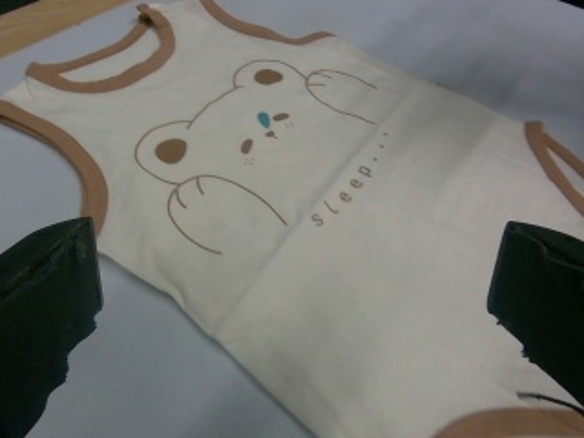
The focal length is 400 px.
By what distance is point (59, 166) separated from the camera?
0.24 meters

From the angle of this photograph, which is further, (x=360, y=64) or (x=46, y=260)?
(x=360, y=64)

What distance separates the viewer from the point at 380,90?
0.33 metres

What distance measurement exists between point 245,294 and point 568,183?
24.2 centimetres

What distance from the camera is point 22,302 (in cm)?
5.9

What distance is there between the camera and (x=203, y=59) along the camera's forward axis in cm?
32.4

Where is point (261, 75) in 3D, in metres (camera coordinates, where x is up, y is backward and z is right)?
(0.116, -0.321, -0.025)

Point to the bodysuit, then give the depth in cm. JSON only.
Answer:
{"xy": [327, 227], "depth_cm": 24.1}

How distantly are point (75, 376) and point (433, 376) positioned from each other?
0.553 ft

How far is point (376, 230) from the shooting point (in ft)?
0.80

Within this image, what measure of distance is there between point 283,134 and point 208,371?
0.17m

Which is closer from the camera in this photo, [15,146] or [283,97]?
[15,146]

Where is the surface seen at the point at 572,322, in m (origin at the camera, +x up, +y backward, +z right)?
(-0.018, -0.072, 0.048)

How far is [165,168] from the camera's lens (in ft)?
0.82

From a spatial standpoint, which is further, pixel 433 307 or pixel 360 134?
pixel 360 134

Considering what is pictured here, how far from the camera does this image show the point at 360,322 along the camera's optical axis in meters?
0.21

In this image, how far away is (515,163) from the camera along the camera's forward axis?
29.7 cm

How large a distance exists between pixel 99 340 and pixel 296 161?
0.16 meters
